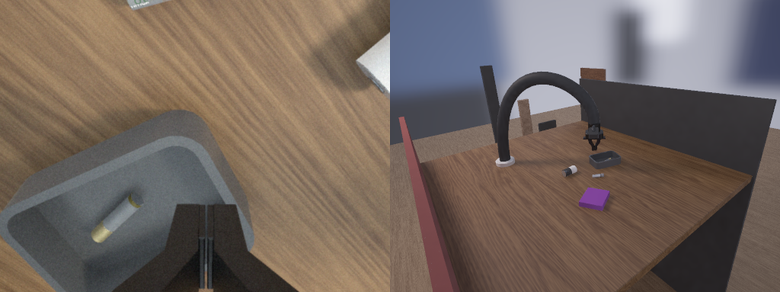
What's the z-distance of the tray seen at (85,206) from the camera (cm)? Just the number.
24.6
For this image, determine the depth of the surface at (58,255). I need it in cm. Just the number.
24.9
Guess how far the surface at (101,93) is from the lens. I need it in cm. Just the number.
20.9
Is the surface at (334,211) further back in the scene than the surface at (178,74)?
Yes
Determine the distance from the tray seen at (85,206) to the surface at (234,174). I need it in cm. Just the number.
10.2
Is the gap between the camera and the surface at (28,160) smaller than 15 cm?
No
